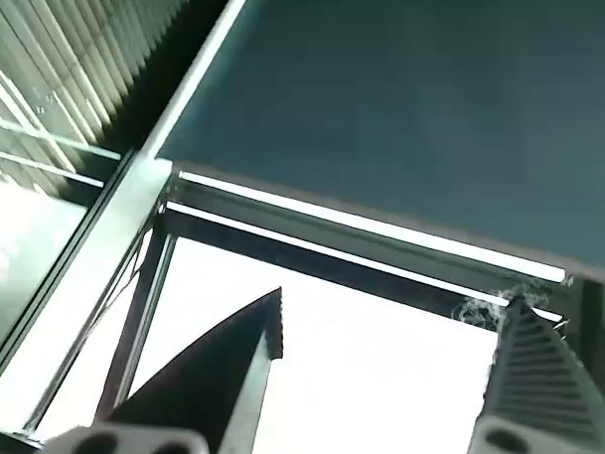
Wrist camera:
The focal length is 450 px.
the spot at pixel (396, 154) z distance from camera (cm): 73.5
the spot at pixel (151, 48) depth (from camera) (cm): 93.6
far object the spot at pixel (549, 216) vs the spot at pixel (360, 314): spot at pixel (360, 314)
estimated depth of the spot at pixel (309, 132) (cm): 76.3
spatial distance the spot at pixel (452, 210) to the spot at pixel (549, 216) (cm): 14.4
the spot at pixel (452, 210) observed depth (cm): 70.1
the spot at pixel (537, 68) z-depth (cm): 75.8
